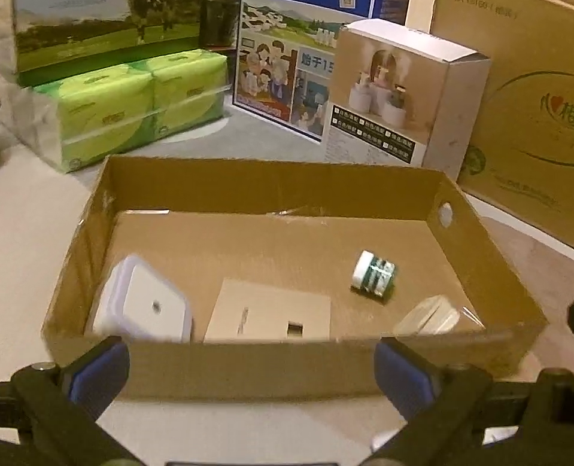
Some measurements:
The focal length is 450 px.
The picture puts the white product box near 401,94 at a depth of 42.1 centimeters.
The camera is separated from the small green-and-white jar near 373,274 by 36.1 centimeters.
Relative to the camera, the shallow cardboard tray near 264,173 sits at a depth of 41.8 centimeters.
Given the flat tan card box near 267,319 and pixel 226,245, the farther one from the lens is pixel 226,245.
Of the cream roll near 429,315 and pixel 319,36, the more distant from the viewpoint is pixel 319,36.
The depth at pixel 216,23 is 65.0 centimeters.
